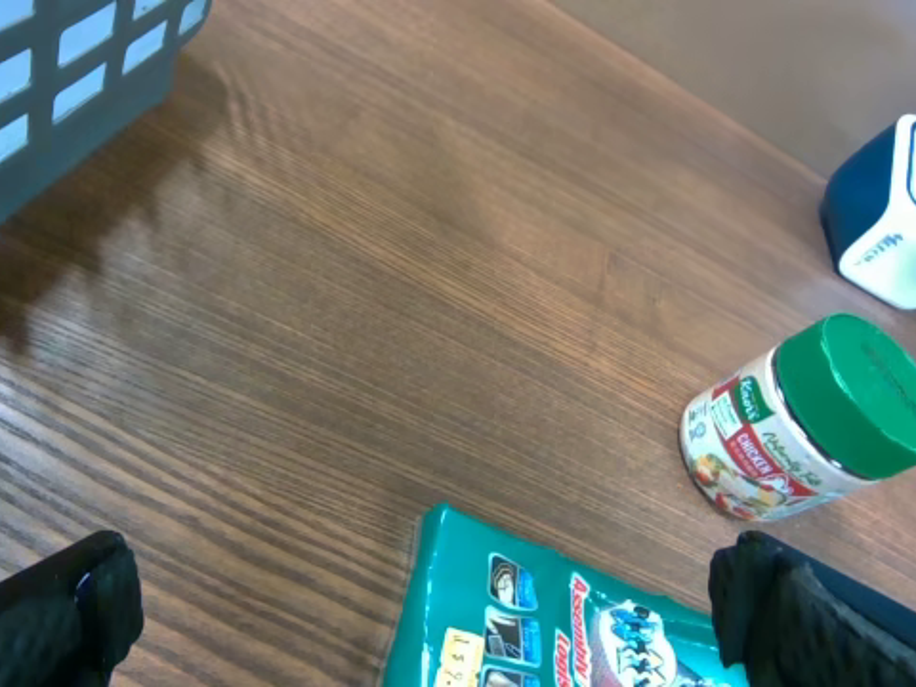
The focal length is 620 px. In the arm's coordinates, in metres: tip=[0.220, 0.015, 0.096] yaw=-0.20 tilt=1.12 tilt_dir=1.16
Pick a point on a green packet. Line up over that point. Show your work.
Green packet: at (520, 619)
Spot straight below the gripper: (276, 664)
Gap right in the image: about 0.070 m
Gap up in the image: about 0.015 m
Image right, in the arm's axes = (cos(yaw), sin(yaw)) = (cos(-0.20), sin(-0.20)) = (0.980, -0.199)
Image up, in the arm's axes = (-sin(yaw), cos(yaw)) = (0.199, 0.980)
Move = gap right * image right + gap up * image up = 0.070 * (0.980, -0.199) + 0.015 * (0.199, 0.980) = (0.072, 0.001) m
Goal = tip + move = (0.220, 0.015) + (0.072, 0.001) = (0.292, 0.016) m
Length of the move = sqrt(0.072^2 + 0.001^2) = 0.072 m
Lined up before moving (within 0.02 m)? 0.072 >= 0.02, so no
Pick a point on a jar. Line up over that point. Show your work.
Jar: at (825, 418)
Spot straight below the gripper: (276, 664)
Gap right in the image: about 0.179 m
Gap up in the image: about 0.086 m
Image right, in the arm's axes = (cos(yaw), sin(yaw)) = (cos(-0.20), sin(-0.20)) = (0.980, -0.199)
Image up, in the arm's axes = (-sin(yaw), cos(yaw)) = (0.199, 0.980)
Move = gap right * image right + gap up * image up = 0.179 * (0.980, -0.199) + 0.086 * (0.199, 0.980) = (0.193, 0.049) m
Goal = tip + move = (0.220, 0.015) + (0.193, 0.049) = (0.413, 0.064) m
Length of the move = sqrt(0.193^2 + 0.049^2) = 0.199 m
Lined up before moving (within 0.02 m)? 0.199 >= 0.02, so no
